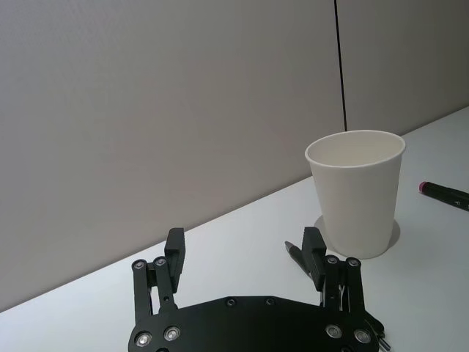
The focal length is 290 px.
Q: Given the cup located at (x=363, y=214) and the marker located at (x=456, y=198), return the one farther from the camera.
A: Probably the marker.
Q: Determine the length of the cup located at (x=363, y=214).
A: Somewhere around 13.0 centimeters.
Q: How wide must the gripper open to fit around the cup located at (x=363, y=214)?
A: It measures about 7.3 centimeters.
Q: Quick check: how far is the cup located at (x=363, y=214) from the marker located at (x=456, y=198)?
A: They're about 14.8 centimeters apart.
